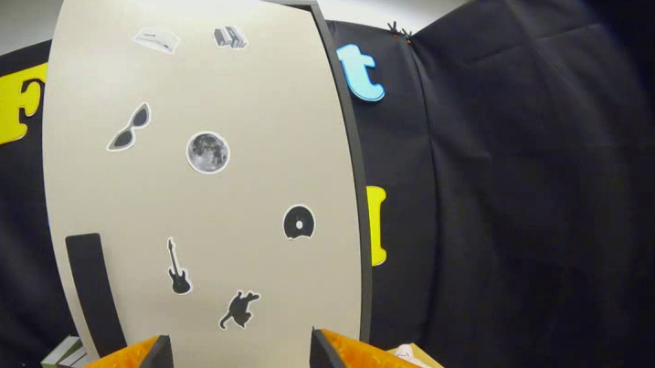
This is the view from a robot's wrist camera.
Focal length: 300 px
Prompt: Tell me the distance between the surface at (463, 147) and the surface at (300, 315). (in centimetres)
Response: Looks like 100.0 cm.

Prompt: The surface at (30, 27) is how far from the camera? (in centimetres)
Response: Around 55.9 cm.

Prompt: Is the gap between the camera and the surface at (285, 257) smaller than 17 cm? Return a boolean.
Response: False

